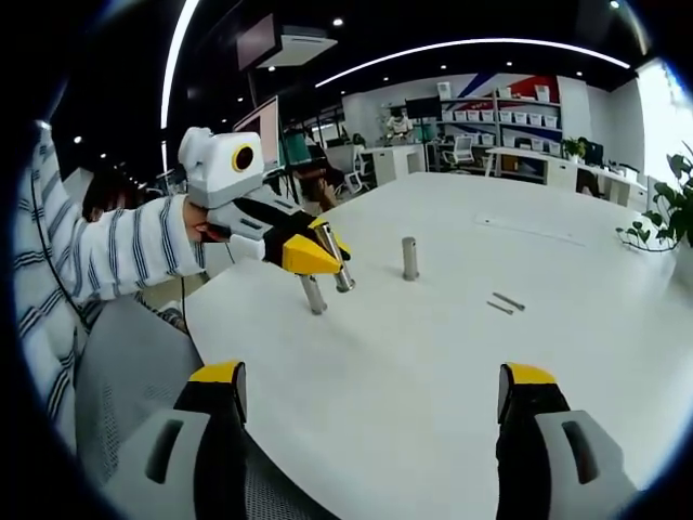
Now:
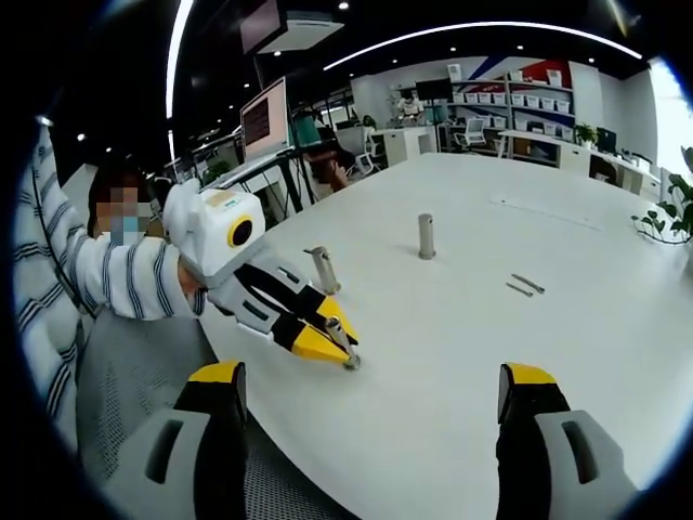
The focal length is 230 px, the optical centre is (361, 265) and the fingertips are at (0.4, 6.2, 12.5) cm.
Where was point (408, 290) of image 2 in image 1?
[393, 310]
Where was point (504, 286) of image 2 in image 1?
[485, 305]
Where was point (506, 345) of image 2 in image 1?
[490, 357]
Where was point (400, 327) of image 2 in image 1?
[386, 345]
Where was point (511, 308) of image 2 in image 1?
[494, 326]
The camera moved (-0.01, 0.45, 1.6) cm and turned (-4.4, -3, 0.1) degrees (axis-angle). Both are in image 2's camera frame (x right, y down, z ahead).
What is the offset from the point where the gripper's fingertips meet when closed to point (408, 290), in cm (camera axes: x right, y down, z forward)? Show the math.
In image 1: (393, 310)
Lens distortion: small
Corrected for the turn = (393, 310) rotated by (4.4, 3, -0.1) degrees = (405, 292)
Disparity in x = 405 − 408 = -3 px, too small to triangulate
Depth by eye ≈ 28.3 cm
Right of the camera ≈ 6.0 cm
Down from the camera ≈ 3.2 cm
From the fingertips = (right, down, depth) − fingertips = (6.0, 3.2, 28.3) − (0.4, 6.2, 12.5) = (5.6, -3.0, 15.8) cm
Between the fingers? no
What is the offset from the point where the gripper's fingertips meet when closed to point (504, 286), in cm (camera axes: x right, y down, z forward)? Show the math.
In image 1: (485, 305)
Lens distortion: too large to triangulate
Depth by eye ≈ 24.8 cm
Right of the camera ≈ 18.1 cm
Down from the camera ≈ 2.7 cm
From the fingertips = (right, down, depth) − fingertips = (18.1, 2.7, 24.8) − (0.4, 6.2, 12.5) = (17.7, -3.5, 12.3) cm
Between the fingers? no
